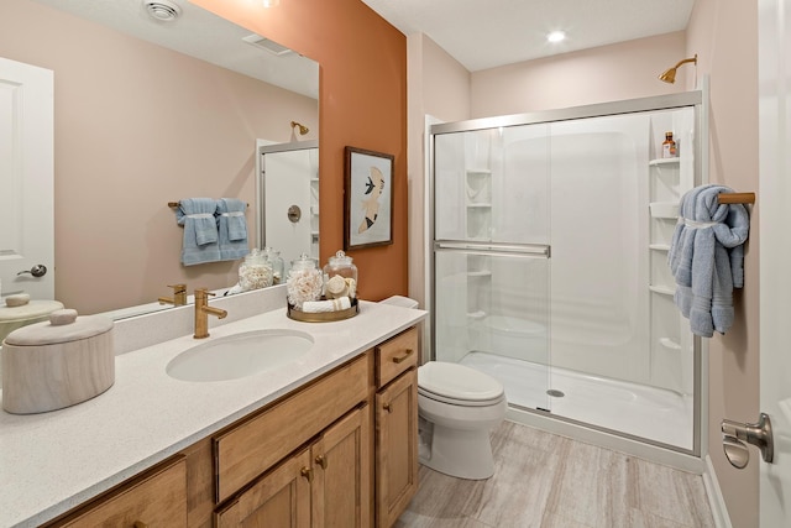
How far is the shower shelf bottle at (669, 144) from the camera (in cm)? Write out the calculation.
Edge pixels: (670, 131), (670, 158)
Real size ≈ 16.9 cm
Size in pixels = 158 - 131 = 27 px
Focal length ≈ 410 px
Depth = focal length × real size / size in pixels = 410 × 16.9 / 27 = 256.6 cm
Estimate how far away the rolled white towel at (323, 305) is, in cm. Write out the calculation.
Edge pixels: (301, 309), (351, 303)
Real size ≈ 20.4 cm
Size in pixels = √((351 - 301)² + (309 - 303)²) = 50 px
Depth = focal length × real size / size in pixels = 410 × 20.4 / 50 = 167.3 cm
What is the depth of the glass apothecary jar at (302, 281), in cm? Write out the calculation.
Edge pixels: (301, 255), (301, 308)
Real size ≈ 21.8 cm
Size in pixels = 308 - 255 = 53 px
Depth = focal length × real size / size in pixels = 410 × 21.8 / 53 = 168.6 cm
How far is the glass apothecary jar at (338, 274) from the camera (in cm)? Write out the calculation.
Edge pixels: (340, 250), (340, 297)
Real size ≈ 21.5 cm
Size in pixels = 297 - 250 = 47 px
Depth = focal length × real size / size in pixels = 410 × 21.5 / 47 = 187.6 cm
